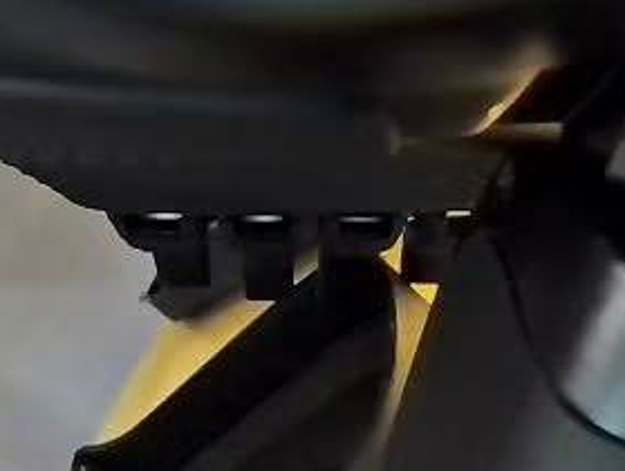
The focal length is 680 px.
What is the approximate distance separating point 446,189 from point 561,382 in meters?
0.04

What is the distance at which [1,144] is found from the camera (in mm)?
72

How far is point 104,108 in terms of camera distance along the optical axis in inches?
2.55

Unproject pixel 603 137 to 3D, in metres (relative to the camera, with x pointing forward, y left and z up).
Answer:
(0.057, -0.024, 0.008)

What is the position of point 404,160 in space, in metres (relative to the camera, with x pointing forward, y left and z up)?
(0.078, -0.010, 0.008)

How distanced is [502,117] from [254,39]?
0.02 m

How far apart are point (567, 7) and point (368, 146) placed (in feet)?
0.07

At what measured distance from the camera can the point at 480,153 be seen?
0.07 metres

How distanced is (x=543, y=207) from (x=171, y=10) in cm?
3.5

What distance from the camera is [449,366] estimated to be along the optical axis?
6.8 centimetres

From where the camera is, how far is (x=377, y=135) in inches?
2.58

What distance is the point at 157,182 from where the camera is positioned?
8.8 cm

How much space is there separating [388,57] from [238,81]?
0.043 ft

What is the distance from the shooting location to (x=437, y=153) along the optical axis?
7.6 cm

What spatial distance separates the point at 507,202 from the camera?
0.07m

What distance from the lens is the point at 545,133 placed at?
0.06 meters

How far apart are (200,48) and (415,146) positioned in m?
0.03

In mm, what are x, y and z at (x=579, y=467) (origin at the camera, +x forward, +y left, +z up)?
(55, -23, -20)
